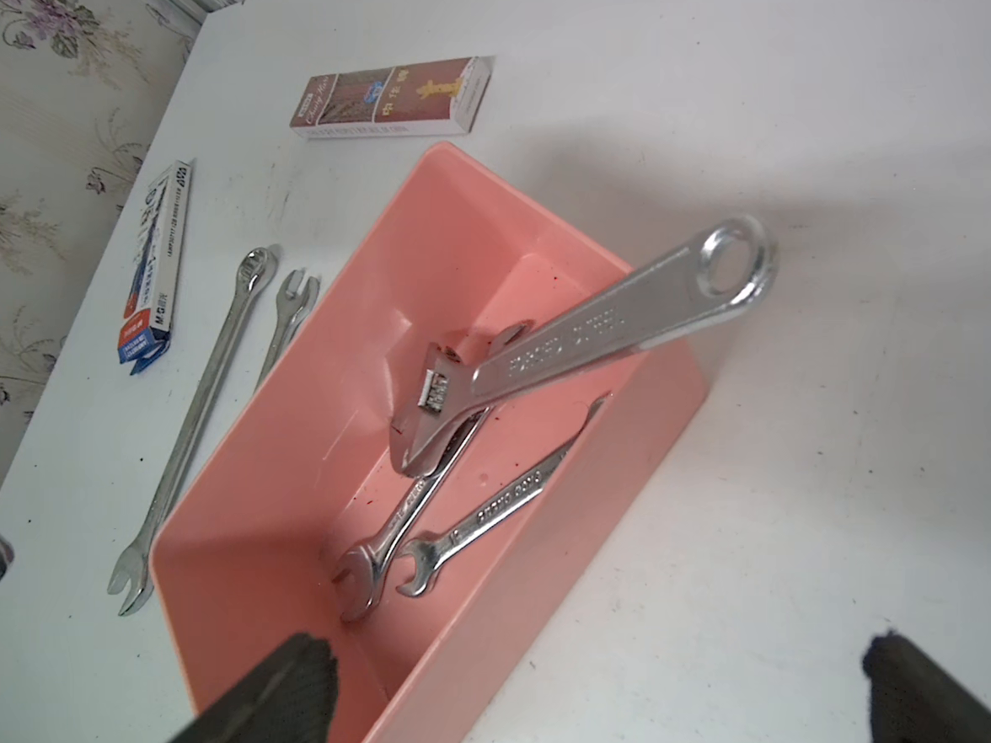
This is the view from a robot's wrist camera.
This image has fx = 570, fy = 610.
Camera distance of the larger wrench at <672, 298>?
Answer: 16.6 cm
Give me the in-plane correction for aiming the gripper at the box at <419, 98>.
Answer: Left by 11.9 cm, then up by 5.3 cm
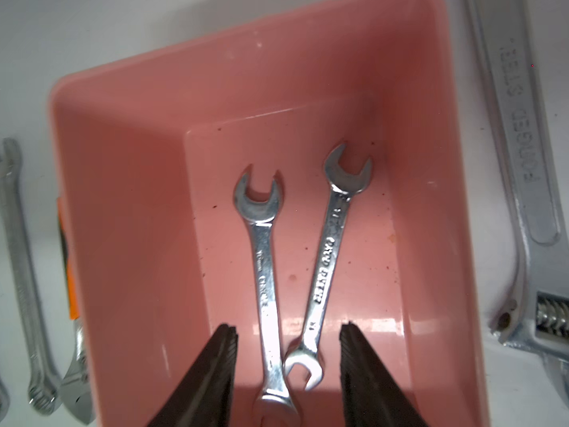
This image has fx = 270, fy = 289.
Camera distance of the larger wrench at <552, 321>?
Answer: 14.8 cm
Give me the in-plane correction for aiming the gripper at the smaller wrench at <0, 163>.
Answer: Left by 24.3 cm, then up by 0.2 cm
